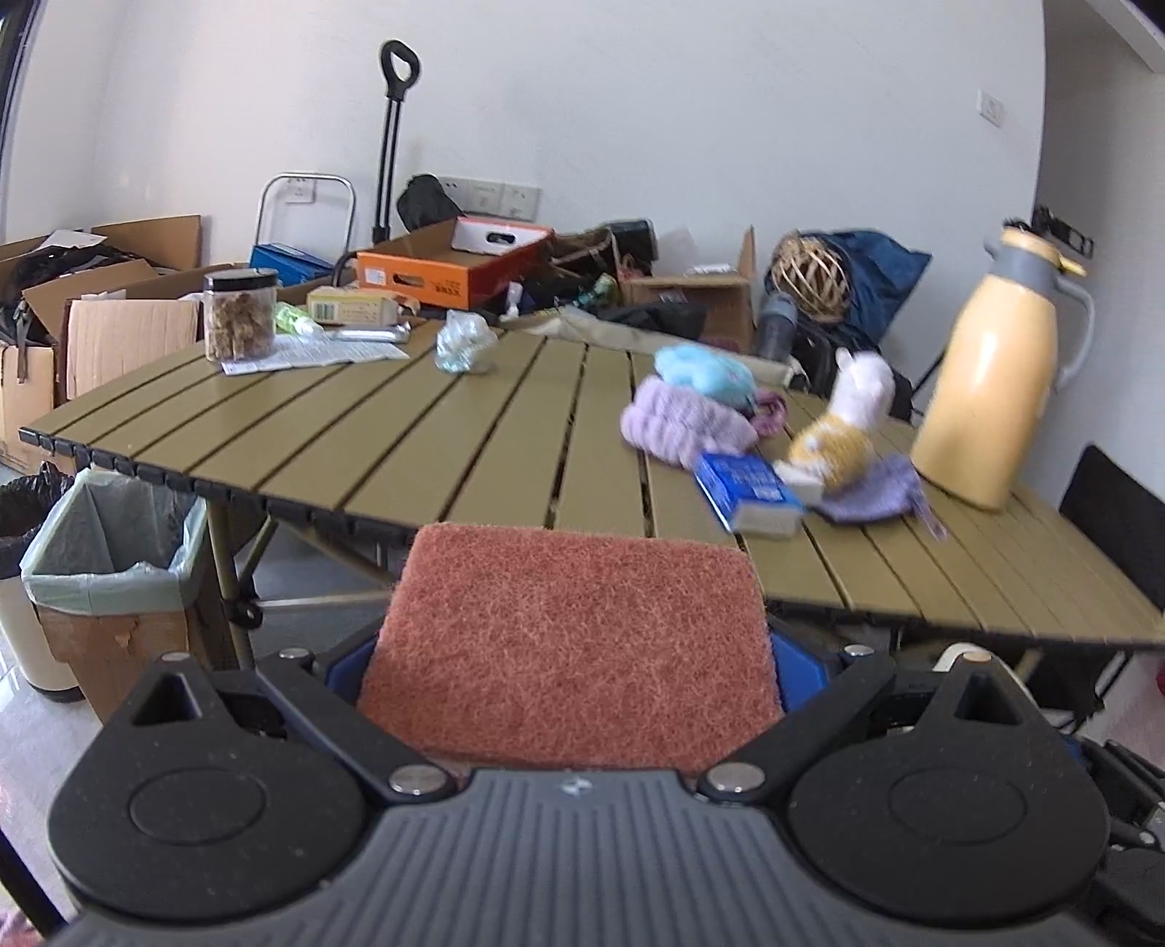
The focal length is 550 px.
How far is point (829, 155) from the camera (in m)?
1.074
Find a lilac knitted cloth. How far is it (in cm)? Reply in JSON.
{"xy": [669, 422], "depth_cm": 41.3}
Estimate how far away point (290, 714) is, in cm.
7.2
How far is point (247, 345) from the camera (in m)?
0.489
